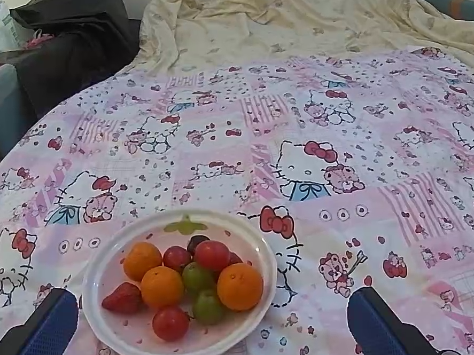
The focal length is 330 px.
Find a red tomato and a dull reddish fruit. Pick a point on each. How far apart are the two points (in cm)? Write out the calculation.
Red tomato: at (170, 322), depth ≈ 28.6 cm
Dull reddish fruit: at (125, 300), depth ≈ 31.0 cm
Offset in the image plane ≈ 5.0 cm
Depth offset = 31.0 - 28.6 = 2.4 cm
Total distance = √(offset in the image plane² + depth offset²) = √(5.0² + 2.4²) = 5.5 cm
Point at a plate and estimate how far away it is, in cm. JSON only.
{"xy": [129, 334], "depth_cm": 29.3}
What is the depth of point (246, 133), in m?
0.551
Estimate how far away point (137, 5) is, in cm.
139.8
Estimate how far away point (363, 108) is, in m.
0.546
